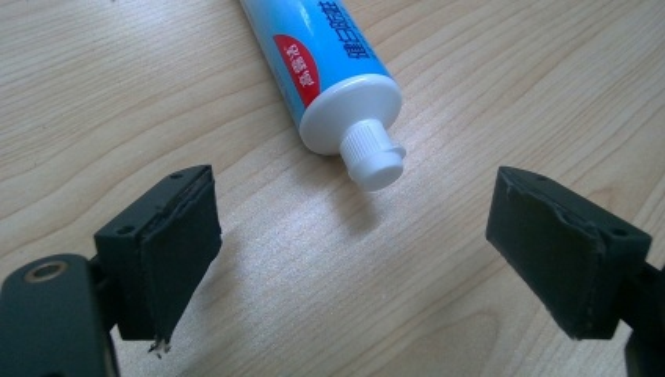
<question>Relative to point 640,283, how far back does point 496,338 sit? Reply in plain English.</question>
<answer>Just about 5.0 cm.</answer>
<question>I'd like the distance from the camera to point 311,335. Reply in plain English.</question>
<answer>It's roughly 10.7 cm from the lens.</answer>
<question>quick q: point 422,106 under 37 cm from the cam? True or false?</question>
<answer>true</answer>
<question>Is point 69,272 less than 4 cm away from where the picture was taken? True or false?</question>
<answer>false</answer>
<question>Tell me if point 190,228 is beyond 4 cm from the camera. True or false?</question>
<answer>true</answer>
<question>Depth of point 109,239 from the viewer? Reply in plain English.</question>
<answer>I'd say 6.2 cm.</answer>
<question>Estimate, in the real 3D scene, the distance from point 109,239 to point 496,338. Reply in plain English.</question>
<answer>They're about 11.5 cm apart.</answer>
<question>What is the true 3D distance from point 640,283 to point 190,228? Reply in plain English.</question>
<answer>It's about 9.3 cm.</answer>
